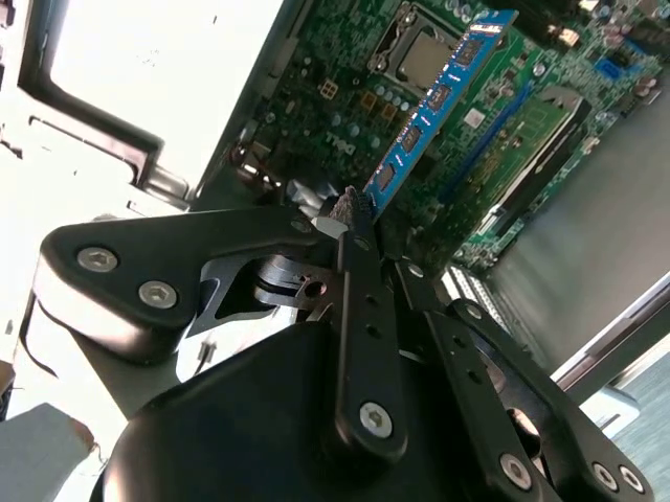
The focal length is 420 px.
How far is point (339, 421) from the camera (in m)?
0.06
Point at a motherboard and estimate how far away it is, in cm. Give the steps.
Location: (568, 72)
Edges: (254, 136), (601, 136)
Apparent size = 601 - 254 = 347 px
Physical size ≈ 27.7 cm
Depth = focal length · physical size / apparent size = 420 · 27.7 / 347 = 33.5 cm
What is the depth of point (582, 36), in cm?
29.5
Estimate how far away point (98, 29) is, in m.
0.16
